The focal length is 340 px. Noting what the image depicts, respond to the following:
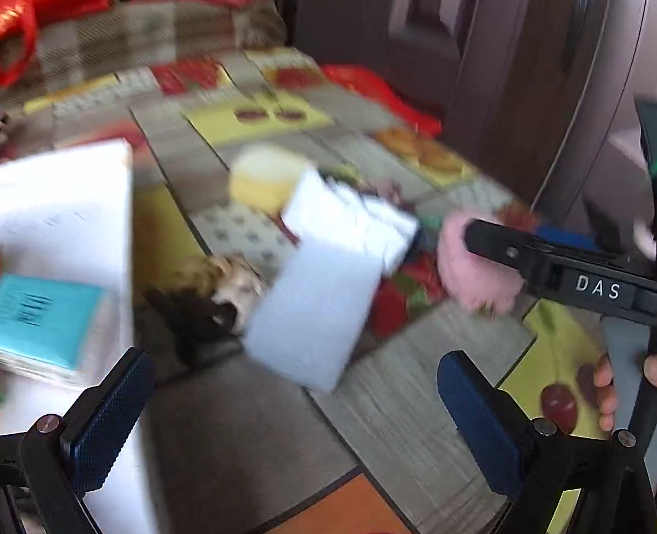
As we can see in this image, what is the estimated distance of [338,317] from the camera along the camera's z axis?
174mm

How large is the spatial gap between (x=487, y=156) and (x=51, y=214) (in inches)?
22.67

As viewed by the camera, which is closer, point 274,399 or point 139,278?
point 274,399

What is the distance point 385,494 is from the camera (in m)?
0.132

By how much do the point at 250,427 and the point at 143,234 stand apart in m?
0.154

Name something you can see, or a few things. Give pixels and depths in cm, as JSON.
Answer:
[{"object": "fruit-print tabletop", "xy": [245, 431], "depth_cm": 14.3}]

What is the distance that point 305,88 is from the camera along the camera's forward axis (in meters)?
0.458

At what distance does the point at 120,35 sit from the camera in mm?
451

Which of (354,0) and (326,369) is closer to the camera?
(326,369)

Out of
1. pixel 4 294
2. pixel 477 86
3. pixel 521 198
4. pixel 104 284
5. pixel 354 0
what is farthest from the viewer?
pixel 354 0

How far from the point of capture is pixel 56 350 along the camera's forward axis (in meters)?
0.114

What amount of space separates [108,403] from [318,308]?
11.8 cm

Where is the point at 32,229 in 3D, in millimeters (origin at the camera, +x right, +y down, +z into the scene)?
(-228, -28, 189)

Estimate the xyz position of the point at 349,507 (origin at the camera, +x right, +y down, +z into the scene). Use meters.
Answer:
(0.012, 0.107, 0.125)

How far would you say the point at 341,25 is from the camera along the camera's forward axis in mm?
704

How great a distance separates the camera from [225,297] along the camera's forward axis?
17.0 cm

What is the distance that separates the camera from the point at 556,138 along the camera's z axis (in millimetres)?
386

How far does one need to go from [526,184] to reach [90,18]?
825mm
